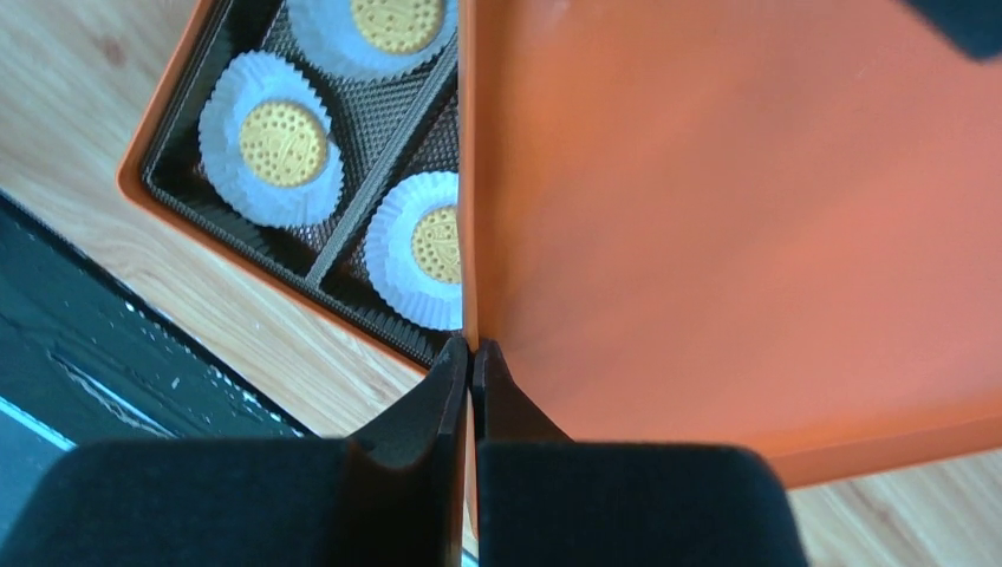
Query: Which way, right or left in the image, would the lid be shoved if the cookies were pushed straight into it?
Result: right
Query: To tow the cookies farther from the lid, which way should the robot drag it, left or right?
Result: left
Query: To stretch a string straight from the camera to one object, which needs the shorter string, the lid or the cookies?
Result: the lid
